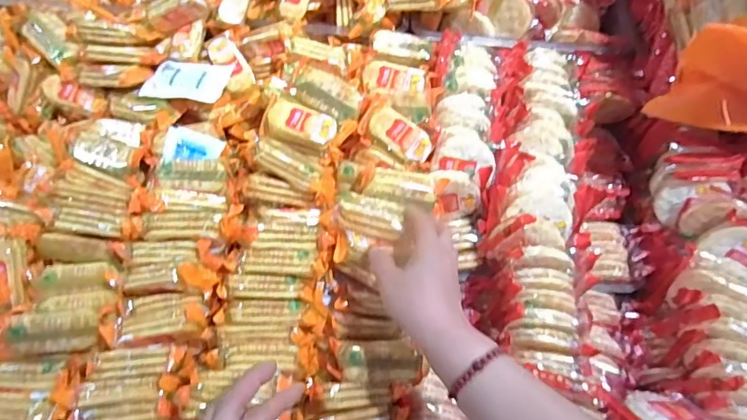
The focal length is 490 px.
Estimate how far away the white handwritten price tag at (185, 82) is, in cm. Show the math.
Edge pixels: (138, 95), (233, 66)
True span ≈ 11.3 cm
Apparent span = √((233 − 138)² + (95 − 66)²) = 99 px
Depth = focal length × true span / apparent span = 490 × 11.3 / 99 = 55.9 cm
